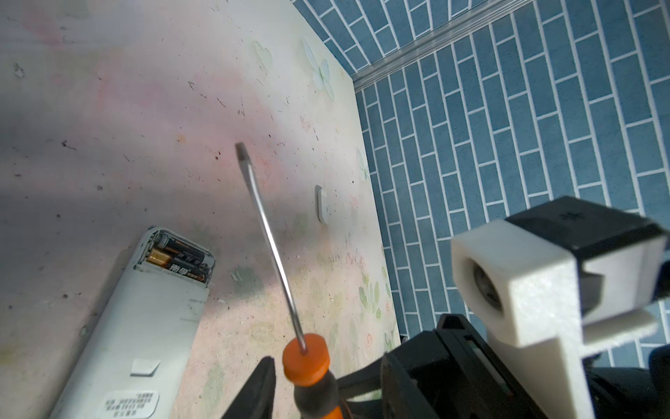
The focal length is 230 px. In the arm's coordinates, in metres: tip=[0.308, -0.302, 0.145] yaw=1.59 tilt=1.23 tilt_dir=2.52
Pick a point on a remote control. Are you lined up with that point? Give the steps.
Remote control: pixel (144, 318)
Going straight down, the gripper lands at: (162, 355)
Offset right in the image ~ -0.016 m
Offset up in the image ~ 0.019 m
Image right, in the arm's axes = (cos(yaw), sin(yaw)) = (cos(1.59), sin(1.59)) = (-0.019, 1.000)
Image up, in the arm's axes = (-sin(yaw), cos(yaw)) = (-1.000, -0.019)
Move = offset right * image right + offset up * image up = -0.016 * (-0.019, 1.000) + 0.019 * (-1.000, -0.019) = (-0.019, -0.016) m
Target = tip + move = (0.308, -0.302) + (-0.019, -0.016) = (0.289, -0.318) m
Length of the move = sqrt((-0.019)**2 + (-0.016)**2) = 0.025 m
Lined up (within 0.02 m)? 0.025 >= 0.02, so no
